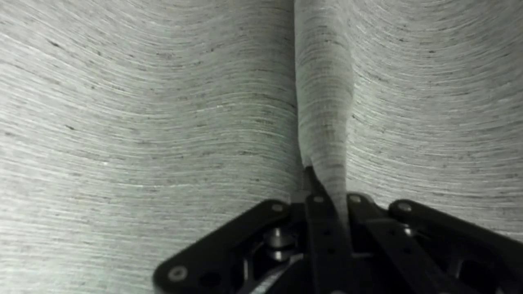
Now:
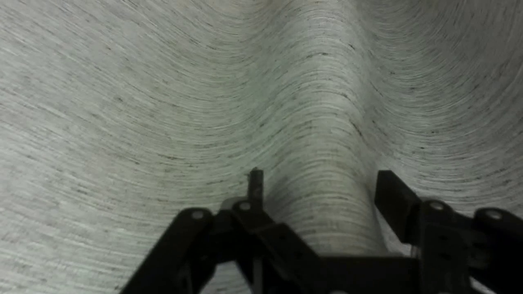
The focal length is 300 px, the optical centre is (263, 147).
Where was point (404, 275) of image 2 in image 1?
on the gripper
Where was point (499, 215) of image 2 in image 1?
on the gripper
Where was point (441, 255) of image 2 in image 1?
on the gripper
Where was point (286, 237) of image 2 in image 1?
on the gripper
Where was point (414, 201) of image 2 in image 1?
on the gripper
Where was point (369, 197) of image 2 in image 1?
moved
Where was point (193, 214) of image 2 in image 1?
on the gripper
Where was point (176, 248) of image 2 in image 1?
on the gripper
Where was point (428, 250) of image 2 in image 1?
on the gripper
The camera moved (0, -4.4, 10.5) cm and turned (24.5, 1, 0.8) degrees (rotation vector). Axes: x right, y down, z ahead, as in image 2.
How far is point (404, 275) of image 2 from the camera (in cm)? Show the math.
Match in image 1: it moves with the camera, so can't triangulate
Depth by eye ≈ 8.8 cm
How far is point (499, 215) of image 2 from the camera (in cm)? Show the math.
Match in image 1: it moves with the camera, so can't triangulate
Depth by eye ≈ 11.3 cm
